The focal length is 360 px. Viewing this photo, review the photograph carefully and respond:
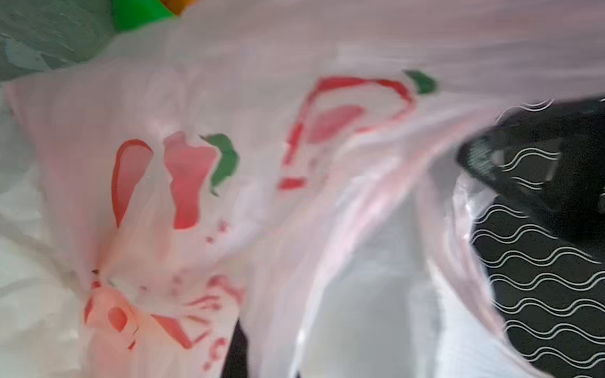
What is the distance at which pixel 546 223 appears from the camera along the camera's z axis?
7.00 inches

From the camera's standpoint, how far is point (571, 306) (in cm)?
70.5

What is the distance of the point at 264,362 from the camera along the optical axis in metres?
0.080

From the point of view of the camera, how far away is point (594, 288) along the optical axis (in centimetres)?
67.8

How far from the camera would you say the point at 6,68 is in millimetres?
239

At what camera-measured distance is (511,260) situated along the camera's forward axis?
743mm

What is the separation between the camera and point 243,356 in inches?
3.21

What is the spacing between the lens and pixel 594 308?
2.250 feet
